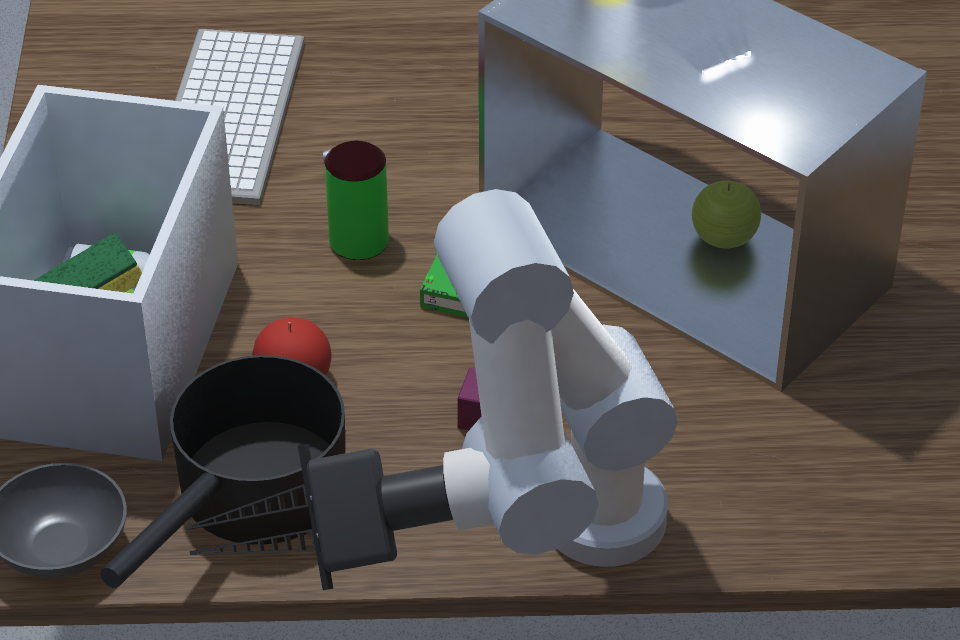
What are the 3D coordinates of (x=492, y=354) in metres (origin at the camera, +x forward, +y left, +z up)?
(2.093, -0.011, -0.030)

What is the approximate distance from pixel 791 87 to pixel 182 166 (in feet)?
2.117

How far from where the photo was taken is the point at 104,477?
2.370 metres

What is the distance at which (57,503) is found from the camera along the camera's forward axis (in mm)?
2390

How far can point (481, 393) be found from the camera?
6.954 ft

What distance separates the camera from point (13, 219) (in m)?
2.478

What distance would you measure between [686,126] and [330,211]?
46.2 centimetres

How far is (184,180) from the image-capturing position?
242.2 cm

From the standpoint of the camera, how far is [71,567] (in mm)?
2289

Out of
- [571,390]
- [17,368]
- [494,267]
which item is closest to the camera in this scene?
[494,267]

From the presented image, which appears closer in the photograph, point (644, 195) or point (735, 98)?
point (735, 98)

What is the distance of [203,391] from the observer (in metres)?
2.415

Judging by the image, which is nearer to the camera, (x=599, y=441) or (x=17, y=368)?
(x=599, y=441)

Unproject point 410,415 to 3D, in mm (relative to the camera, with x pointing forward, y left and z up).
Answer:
(2492, 71, -98)

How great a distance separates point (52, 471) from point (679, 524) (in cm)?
61.9

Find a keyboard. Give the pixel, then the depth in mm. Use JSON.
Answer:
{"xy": [245, 96], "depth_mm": 2843}

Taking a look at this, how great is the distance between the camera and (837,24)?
2970 millimetres

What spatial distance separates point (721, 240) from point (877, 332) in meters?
0.196
